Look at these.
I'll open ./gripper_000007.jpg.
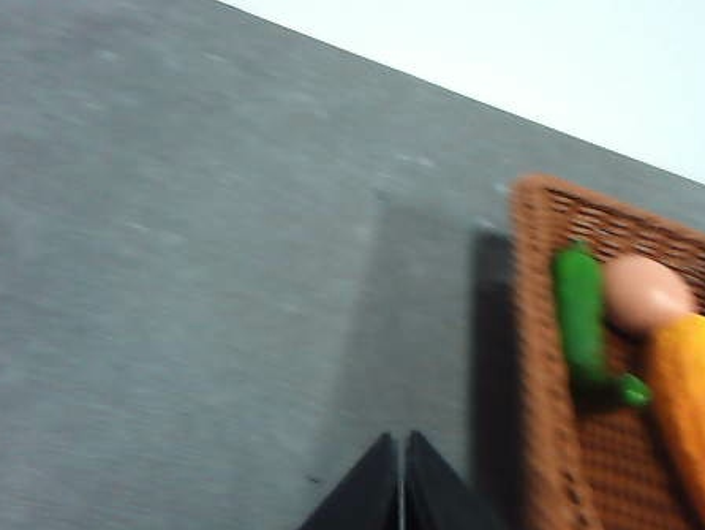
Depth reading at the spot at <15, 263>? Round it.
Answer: Approx. 31 cm.
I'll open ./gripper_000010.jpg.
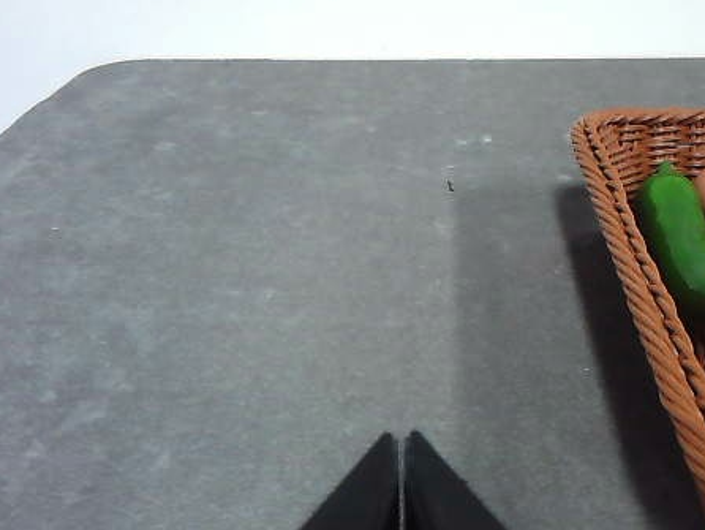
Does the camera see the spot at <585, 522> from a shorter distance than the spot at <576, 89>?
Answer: Yep.
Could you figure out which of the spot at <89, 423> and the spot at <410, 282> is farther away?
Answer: The spot at <410, 282>.
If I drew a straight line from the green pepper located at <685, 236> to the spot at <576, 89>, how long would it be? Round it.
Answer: Approx. 33 cm.
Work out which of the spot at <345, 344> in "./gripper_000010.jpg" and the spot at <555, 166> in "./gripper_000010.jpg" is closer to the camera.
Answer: The spot at <345, 344> in "./gripper_000010.jpg".
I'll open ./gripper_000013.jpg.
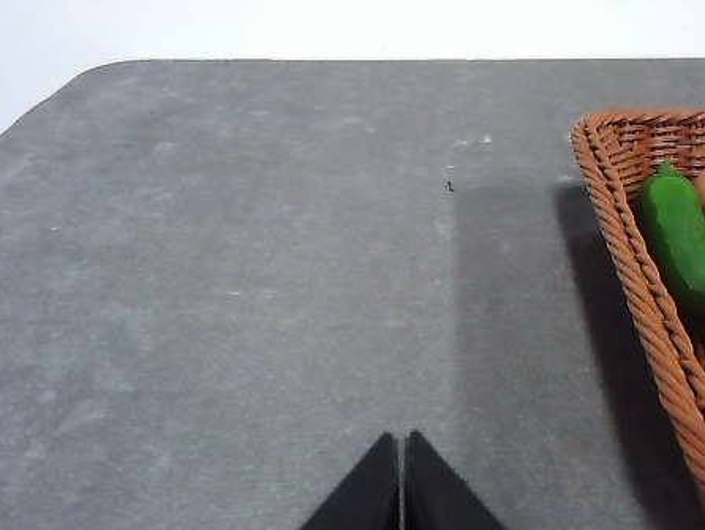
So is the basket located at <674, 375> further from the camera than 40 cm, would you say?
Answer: Nope.
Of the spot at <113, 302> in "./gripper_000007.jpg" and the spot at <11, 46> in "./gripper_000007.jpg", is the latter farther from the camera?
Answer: Yep.
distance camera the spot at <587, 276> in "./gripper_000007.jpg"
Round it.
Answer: Approx. 38 cm.
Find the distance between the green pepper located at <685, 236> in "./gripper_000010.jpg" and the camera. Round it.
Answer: Approx. 33 cm.
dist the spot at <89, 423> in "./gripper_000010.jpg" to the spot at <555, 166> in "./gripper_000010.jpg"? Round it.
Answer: Approx. 34 cm.
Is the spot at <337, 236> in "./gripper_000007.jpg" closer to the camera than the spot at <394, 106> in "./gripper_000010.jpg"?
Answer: Yep.
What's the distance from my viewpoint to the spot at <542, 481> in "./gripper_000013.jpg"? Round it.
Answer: Approx. 26 cm.
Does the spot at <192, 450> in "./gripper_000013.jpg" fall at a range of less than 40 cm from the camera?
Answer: Yep.
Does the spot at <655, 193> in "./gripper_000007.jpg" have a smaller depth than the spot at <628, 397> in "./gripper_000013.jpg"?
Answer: Nope.
